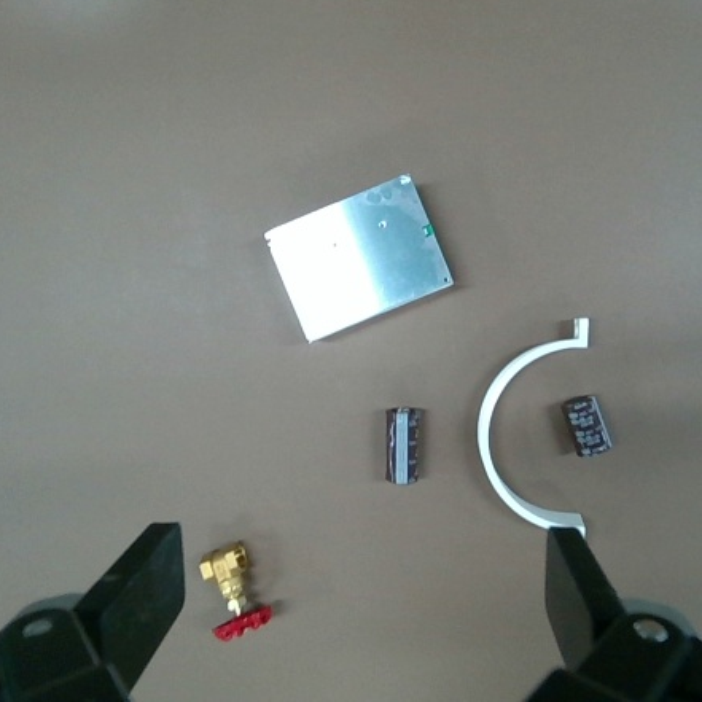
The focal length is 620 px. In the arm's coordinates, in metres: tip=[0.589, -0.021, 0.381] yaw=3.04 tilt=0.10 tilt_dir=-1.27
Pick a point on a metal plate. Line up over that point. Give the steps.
Metal plate: at (360, 257)
Going straight down, the gripper lands at: (409, 397)
Offset right in the picture ≈ -0.037 m
Offset up in the picture ≈ 0.121 m
Picture right, in the arm's axes = (cos(yaw), sin(yaw)) = (cos(3.04), sin(3.04)) = (-0.995, 0.101)
Picture up, in the arm's axes = (-sin(yaw), cos(yaw)) = (-0.101, -0.995)
Move = offset right * picture right + offset up * picture up = -0.037 * (-0.995, 0.101) + 0.121 * (-0.101, -0.995) = (0.025, -0.124) m
New position = tip + move = (0.589, -0.021) + (0.025, -0.124) = (0.614, -0.145) m
Length of the move = sqrt(0.025^2 + (-0.124)^2) = 0.126 m
Lined up before moving (within 0.02 m)? 0.126 >= 0.02, so no
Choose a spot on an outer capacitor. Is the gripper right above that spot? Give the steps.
Outer capacitor: at (403, 419)
Going straight down, the gripper lands at: (409, 397)
Offset right in the picture ≈ -0.004 m
Offset up in the picture ≈ -0.016 m
Picture right, in the arm's axes = (cos(yaw), sin(yaw)) = (cos(3.04), sin(3.04)) = (-0.995, 0.101)
Picture up, in the arm's axes = (-sin(yaw), cos(yaw)) = (-0.101, -0.995)
Move = offset right * picture right + offset up * picture up = -0.004 * (-0.995, 0.101) + (-0.016) * (-0.101, -0.995) = (0.006, 0.016) m
New position = tip + move = (0.589, -0.021) + (0.006, 0.016) = (0.595, -0.005) m
Length of the move = sqrt(0.006^2 + 0.016^2) = 0.017 m
Lined up (within 0.02 m)? 0.017 < 0.02, so yes
